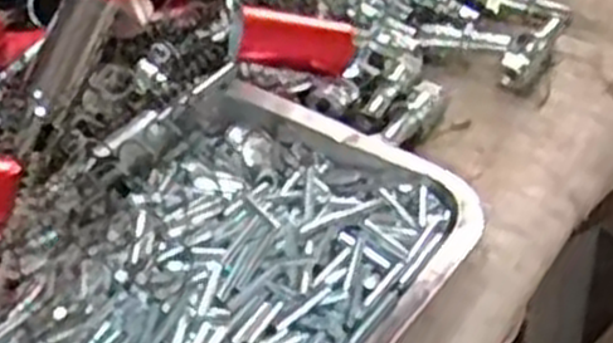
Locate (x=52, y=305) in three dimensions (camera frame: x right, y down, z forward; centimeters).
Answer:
(-10.4, 5.5, 41.4)

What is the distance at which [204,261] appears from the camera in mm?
437

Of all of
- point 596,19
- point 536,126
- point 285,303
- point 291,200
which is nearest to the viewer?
point 285,303

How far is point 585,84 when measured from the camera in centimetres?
56.2

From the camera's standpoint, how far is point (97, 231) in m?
0.445

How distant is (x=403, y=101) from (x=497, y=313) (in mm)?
135

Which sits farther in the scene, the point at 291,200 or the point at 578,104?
the point at 578,104

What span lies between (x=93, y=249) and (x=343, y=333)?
0.113 metres

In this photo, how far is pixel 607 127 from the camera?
53.9cm

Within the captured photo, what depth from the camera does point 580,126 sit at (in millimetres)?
536

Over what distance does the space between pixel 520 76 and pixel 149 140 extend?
0.213 meters

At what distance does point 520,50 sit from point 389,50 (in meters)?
0.074

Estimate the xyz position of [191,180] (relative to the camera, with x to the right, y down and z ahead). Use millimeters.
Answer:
(-54, 4, 479)

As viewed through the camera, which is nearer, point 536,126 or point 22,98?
point 22,98

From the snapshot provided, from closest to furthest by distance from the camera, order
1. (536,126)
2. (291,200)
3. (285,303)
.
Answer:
1. (285,303)
2. (291,200)
3. (536,126)

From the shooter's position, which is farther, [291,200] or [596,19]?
[596,19]

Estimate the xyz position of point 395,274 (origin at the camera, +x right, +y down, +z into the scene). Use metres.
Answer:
(0.038, 0.043, 0.431)

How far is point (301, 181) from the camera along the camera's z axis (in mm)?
482

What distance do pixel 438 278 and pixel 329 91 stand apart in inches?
5.49

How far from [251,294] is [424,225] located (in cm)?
8.7

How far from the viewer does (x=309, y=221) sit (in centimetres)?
45.8

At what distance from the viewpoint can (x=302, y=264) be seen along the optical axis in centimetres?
43.7

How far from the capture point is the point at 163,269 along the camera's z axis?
1.425 feet
